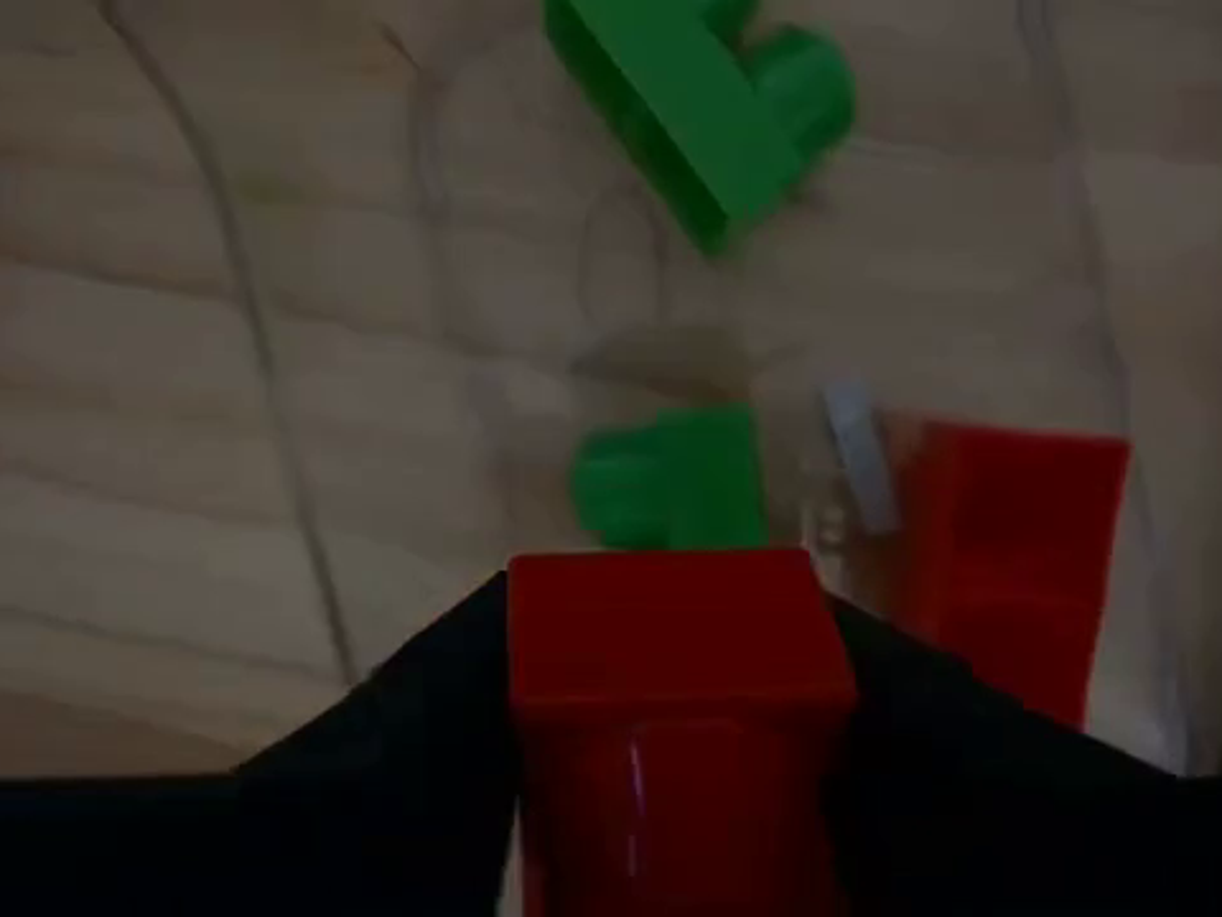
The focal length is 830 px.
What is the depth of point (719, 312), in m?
0.200
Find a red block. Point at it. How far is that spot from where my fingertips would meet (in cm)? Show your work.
Where the fingertips would meet: at (653, 605), depth ≈ 10.9 cm
Red block: at (660, 668), depth ≈ 7.5 cm
Forward = object depth - fingertip depth = 7.5 - 10.9 = -3.4 cm
Right of the fingertips ≈ -0.3 cm
Down from the fingertips ≈ 0.0 cm
Straight-line distance = √(forward² + right² + down²) = √((-3.4)² + (-0.3)² + 0.0²) = 3.4 cm
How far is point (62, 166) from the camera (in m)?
0.216
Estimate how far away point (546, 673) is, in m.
0.075
